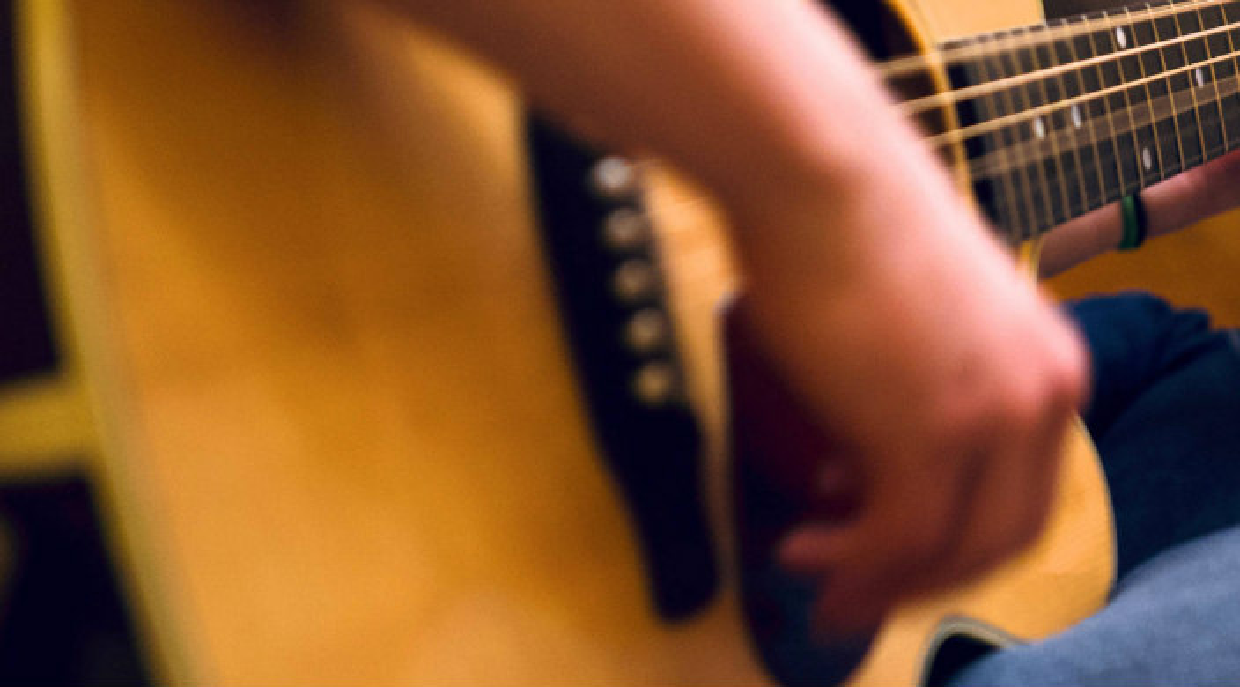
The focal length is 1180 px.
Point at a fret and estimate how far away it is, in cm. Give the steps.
Pixel: (1027, 141)
Opposite edges: (1006, 34), (1043, 228)
Apparent size = √((1043 − 1006)² + (228 − 34)²) = 197 px
Actual size ≈ 5.4 cm
Depth = focal length × actual size ÷ apparent size = 1180 × 5.4 ÷ 197 = 32.3 cm
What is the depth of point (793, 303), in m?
0.215
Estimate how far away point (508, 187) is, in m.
0.244
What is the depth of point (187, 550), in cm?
20.4
